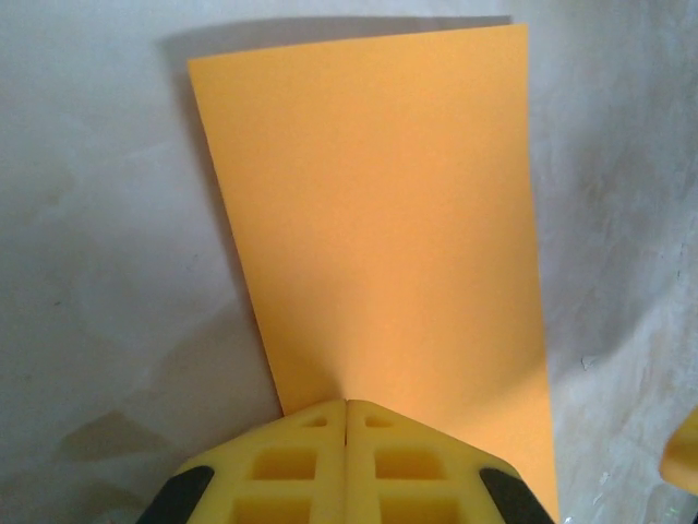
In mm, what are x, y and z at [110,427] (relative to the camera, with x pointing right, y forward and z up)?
(-36, 66, -25)

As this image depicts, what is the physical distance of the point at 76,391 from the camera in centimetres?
6.3

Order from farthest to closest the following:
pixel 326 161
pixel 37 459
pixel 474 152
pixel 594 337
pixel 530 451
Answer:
pixel 594 337 → pixel 530 451 → pixel 474 152 → pixel 326 161 → pixel 37 459

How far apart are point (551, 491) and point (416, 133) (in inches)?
5.98

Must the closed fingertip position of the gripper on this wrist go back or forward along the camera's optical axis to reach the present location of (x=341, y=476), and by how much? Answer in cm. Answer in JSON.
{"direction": "back", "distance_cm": 3.1}

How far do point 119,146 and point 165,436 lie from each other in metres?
0.047

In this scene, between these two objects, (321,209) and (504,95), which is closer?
(321,209)

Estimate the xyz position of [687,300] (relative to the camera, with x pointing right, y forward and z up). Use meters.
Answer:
(0.209, 0.256, -0.021)

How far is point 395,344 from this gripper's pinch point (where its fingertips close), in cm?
2.1

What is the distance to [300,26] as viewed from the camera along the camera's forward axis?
0.256 ft

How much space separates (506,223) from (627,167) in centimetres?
9.2

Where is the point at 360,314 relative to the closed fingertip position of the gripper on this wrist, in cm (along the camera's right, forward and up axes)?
(0.3, 0.0, 2.4)

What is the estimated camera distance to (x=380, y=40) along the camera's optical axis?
0.287 ft

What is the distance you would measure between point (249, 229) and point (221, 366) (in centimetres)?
2.5

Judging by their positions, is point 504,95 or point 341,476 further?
point 504,95

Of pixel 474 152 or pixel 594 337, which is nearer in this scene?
pixel 474 152

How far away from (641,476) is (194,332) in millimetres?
278

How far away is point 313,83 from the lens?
0.079 meters

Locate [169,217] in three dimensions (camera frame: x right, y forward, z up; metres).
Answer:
(-0.027, 0.068, 0.008)

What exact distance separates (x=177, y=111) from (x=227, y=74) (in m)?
0.010

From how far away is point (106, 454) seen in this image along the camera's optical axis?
0.217 ft

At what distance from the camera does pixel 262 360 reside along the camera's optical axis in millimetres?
81

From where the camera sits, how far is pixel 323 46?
7.9 centimetres

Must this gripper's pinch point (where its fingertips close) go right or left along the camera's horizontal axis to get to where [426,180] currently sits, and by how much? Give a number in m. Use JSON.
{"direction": "right", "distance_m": 0.019}

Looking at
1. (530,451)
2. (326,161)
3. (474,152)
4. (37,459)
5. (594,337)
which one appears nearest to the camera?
(37,459)

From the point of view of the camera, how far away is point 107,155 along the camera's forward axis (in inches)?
2.43

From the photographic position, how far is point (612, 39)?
0.156 metres
